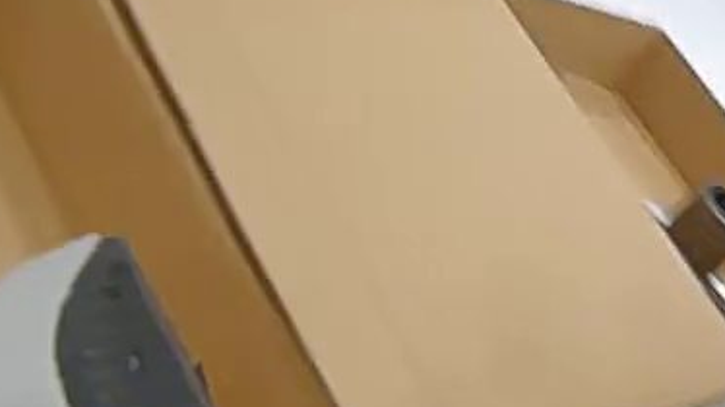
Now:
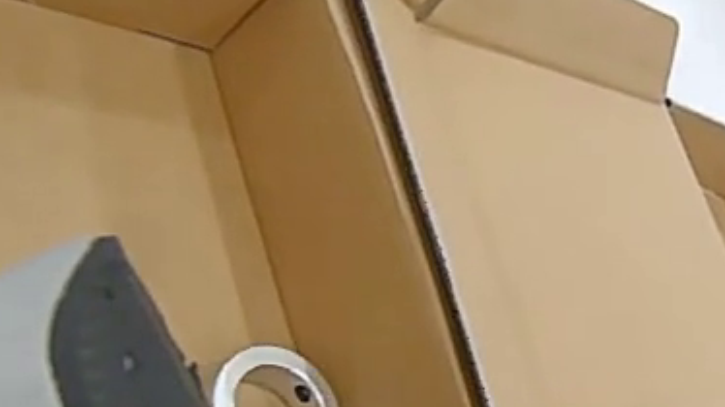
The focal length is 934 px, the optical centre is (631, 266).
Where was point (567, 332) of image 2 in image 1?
[375, 188]
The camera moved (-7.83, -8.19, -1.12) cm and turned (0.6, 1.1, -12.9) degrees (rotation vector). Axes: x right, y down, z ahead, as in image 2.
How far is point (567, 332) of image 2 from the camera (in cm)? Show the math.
Match in image 1: (375, 188)
Lens distortion: small
With the camera's turn undone = (375, 188) rotated by (-0.6, -1.1, 12.9) degrees = (379, 140)
Parallax in y = 140 − 332 = -192 px
Pixels from centre = 140 − 266 = -126 px
Depth = (focal length × move down − pixels from centre × move ahead) ÷ parallax = (934 × (-8.19) − (-126) × (-1.12)) ÷ (-192) = (-7649.46 − 141.12) ÷ (-192) = -7790.58 ÷ (-192) = 40.6 cm
